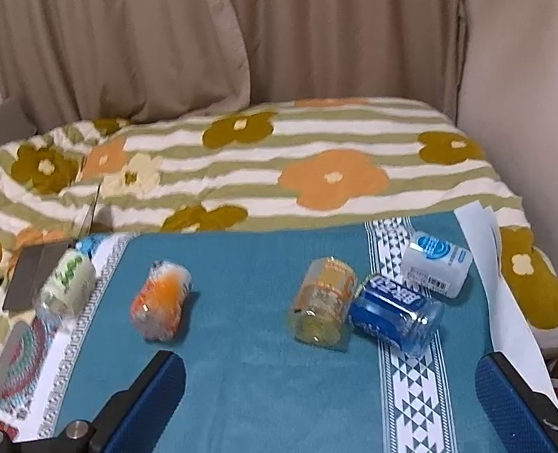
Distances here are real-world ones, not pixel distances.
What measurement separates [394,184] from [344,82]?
2.526ft

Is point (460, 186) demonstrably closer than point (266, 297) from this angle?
No

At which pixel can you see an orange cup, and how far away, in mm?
[161, 301], 375 mm

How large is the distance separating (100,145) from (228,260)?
3.989 feet

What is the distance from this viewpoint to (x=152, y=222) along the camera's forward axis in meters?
0.915

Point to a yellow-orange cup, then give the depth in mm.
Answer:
(324,298), 339 mm

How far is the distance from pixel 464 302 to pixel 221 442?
0.319 metres

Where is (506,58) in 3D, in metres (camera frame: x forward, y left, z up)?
(0.868, -0.725, 0.591)

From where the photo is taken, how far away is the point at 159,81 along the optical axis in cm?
139.0

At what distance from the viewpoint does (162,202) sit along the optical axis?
97.9 cm

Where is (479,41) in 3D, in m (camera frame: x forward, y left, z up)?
(1.015, -0.726, 0.735)

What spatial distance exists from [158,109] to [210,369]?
4.736 feet

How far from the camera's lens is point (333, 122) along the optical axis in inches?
44.97

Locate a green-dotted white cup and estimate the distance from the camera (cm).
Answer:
(66,282), 42.6 cm

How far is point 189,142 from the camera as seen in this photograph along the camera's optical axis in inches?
47.14

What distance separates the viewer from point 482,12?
0.934m

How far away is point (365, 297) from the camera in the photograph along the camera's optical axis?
1.092 ft

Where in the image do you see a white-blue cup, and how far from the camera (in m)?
(437, 262), 0.355 m

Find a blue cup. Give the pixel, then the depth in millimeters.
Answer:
(394, 312), 313 millimeters

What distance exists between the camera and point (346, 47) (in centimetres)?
131.5

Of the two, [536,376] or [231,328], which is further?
[231,328]

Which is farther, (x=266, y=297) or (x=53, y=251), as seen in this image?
(x=53, y=251)
